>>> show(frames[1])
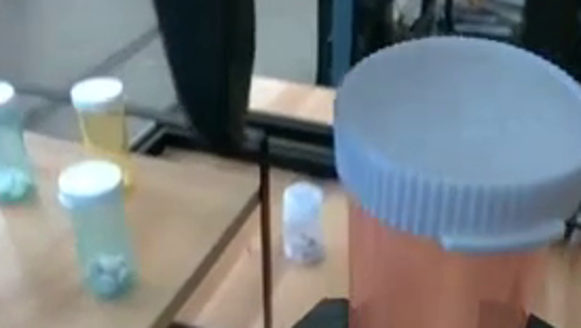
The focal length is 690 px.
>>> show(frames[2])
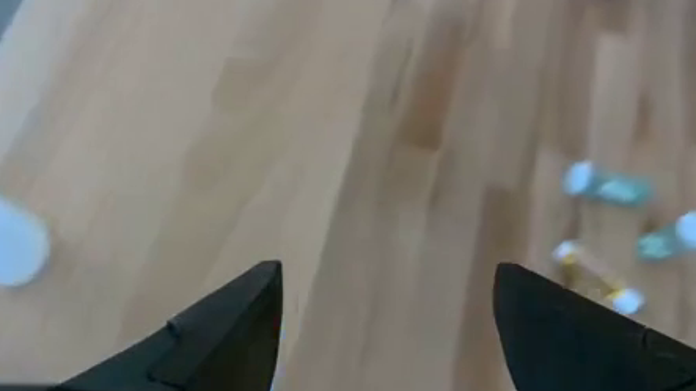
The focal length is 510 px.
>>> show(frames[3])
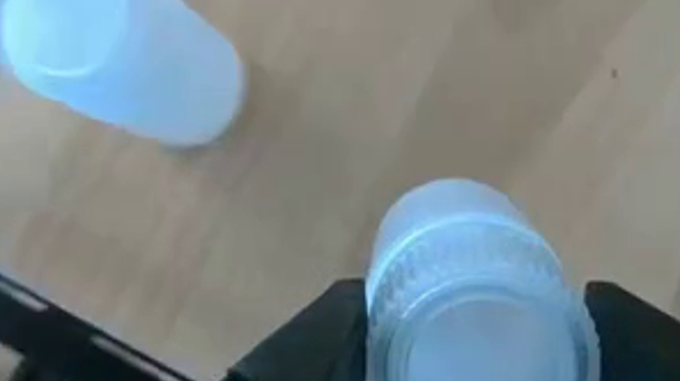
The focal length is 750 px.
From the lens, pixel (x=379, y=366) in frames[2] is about 0.38 m away.
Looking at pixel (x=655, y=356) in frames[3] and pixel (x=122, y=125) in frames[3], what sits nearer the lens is pixel (x=655, y=356) in frames[3].
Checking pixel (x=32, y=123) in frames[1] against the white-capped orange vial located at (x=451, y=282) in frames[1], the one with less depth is the white-capped orange vial located at (x=451, y=282) in frames[1].
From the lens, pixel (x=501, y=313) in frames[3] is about 0.09 m away.
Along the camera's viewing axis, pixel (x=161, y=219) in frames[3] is 0.21 m out.
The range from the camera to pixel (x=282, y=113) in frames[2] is 0.27 m.
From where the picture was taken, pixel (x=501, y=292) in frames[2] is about 0.10 m away.
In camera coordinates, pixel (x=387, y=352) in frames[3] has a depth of 0.09 m.
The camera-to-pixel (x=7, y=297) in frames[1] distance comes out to 0.33 m.
